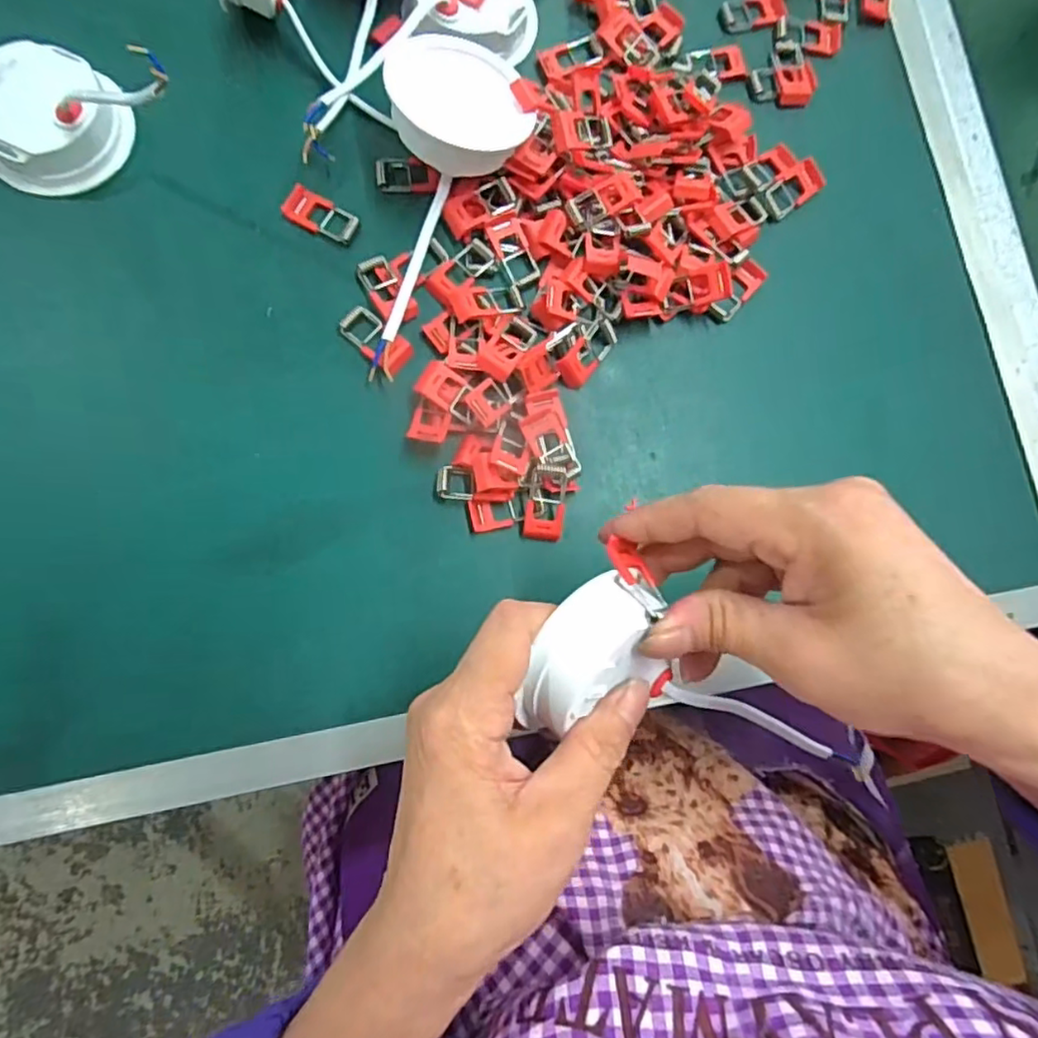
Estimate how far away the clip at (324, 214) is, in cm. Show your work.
Endpoints: (285, 198), (355, 236)
Actual size ≈ 4.0 cm
Size in the image = sqrt((355 - 285)^2 + (236 - 198)^2) = 80 px
Focal length ≈ 630 px
Distance from the camera = focal length * actual size / size in the image = 630 * 4.0 / 80 = 31.5 cm
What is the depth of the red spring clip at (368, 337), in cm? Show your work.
Endpoints: (344, 316), (405, 365)
Actual size ≈ 3.8 cm
Size in the image = sqrt((405 - 344)^2 + (365 - 316)^2) = 78 px
Distance from the camera = focal length * actual size / size in the image = 630 * 3.8 / 78 = 30.7 cm
